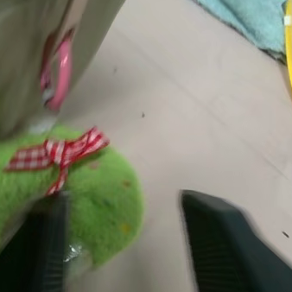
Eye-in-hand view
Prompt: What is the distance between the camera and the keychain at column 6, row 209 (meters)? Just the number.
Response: 0.092

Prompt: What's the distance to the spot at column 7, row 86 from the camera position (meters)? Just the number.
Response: 0.106

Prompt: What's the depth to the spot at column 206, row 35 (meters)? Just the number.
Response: 0.351

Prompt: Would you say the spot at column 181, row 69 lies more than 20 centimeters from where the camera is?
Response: Yes.

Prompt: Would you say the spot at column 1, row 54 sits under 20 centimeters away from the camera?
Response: Yes.

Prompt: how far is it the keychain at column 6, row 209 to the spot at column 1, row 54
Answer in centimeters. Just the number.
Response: 4.3

